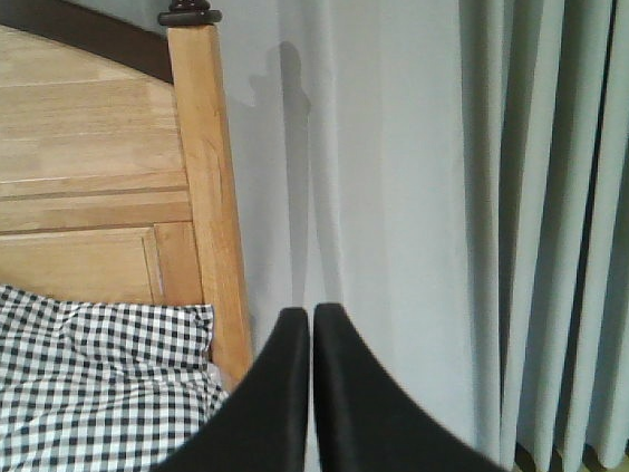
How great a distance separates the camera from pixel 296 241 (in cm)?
102.3

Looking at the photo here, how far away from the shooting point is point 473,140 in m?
1.029

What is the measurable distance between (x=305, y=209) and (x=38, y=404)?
1.666 ft

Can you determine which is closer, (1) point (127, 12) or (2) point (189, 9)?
(2) point (189, 9)

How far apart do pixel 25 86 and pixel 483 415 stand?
1083mm

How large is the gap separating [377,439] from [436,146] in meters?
0.910

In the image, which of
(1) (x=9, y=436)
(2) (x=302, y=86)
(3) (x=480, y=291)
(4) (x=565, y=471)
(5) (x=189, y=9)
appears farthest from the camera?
(4) (x=565, y=471)

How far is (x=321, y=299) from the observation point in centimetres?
102.0

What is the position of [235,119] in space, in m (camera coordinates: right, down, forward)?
(-0.138, -0.203, 0.960)

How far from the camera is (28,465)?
698mm

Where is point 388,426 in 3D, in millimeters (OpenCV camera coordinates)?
(10, 25, 76)

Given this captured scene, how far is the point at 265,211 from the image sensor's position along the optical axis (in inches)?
39.78

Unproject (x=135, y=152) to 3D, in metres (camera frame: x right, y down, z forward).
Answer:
(-0.275, -0.129, 0.845)

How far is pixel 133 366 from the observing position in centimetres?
86.8

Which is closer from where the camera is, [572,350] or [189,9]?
[189,9]

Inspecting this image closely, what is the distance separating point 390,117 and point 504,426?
748 mm

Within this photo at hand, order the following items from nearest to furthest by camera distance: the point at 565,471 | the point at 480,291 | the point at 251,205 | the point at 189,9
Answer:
the point at 189,9
the point at 251,205
the point at 480,291
the point at 565,471

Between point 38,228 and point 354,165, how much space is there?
1.709ft

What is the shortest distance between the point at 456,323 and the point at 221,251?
0.450m

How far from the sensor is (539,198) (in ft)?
3.502

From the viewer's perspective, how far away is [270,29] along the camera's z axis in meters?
0.921

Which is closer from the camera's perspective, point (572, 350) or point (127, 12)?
point (127, 12)

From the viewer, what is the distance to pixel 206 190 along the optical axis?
2.796 feet
